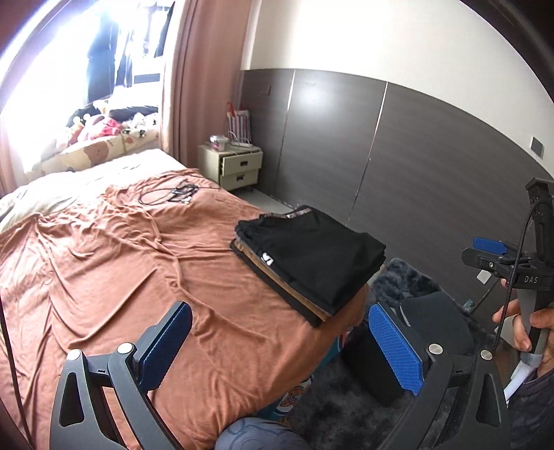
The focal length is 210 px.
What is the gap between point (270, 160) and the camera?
68.18 inches

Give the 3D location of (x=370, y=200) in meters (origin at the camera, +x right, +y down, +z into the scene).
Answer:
(0.614, -0.262, 1.292)

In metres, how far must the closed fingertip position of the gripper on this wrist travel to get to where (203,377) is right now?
0.32

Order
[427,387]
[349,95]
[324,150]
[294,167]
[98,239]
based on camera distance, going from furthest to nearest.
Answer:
[294,167] → [324,150] → [349,95] → [98,239] → [427,387]

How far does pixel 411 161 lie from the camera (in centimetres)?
100.6

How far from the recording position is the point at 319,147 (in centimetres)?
139.7

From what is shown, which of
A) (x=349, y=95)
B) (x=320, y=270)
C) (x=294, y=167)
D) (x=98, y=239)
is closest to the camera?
(x=320, y=270)

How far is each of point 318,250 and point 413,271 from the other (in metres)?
1.00

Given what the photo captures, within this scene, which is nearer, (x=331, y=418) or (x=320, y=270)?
(x=320, y=270)

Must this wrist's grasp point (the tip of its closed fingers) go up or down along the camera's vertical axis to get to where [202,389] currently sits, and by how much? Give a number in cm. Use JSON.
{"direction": "down", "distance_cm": 23.8}

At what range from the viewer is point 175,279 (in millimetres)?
502

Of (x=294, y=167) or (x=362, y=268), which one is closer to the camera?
(x=362, y=268)

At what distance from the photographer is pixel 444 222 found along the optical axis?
0.98 metres

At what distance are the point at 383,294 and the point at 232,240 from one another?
0.93m

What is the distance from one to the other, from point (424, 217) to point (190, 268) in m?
1.27

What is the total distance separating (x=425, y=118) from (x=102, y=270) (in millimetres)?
1612

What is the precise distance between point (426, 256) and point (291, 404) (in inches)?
46.82

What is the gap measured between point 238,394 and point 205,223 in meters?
0.57

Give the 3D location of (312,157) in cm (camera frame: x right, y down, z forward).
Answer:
(25.6, -60.9, 146.9)

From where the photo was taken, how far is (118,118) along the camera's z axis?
115.2cm

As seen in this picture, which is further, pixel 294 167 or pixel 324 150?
pixel 294 167

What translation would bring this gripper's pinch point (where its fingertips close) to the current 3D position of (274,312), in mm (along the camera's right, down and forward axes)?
(-7, 133, 343)

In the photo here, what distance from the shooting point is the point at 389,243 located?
1.30 m

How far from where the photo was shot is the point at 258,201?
179.5cm

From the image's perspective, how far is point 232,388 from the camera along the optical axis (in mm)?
312

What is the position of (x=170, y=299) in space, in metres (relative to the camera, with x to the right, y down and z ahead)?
(-0.255, 0.144, 0.447)

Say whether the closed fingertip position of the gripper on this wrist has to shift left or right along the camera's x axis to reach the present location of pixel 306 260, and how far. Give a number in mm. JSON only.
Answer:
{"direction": "right", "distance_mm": 68}
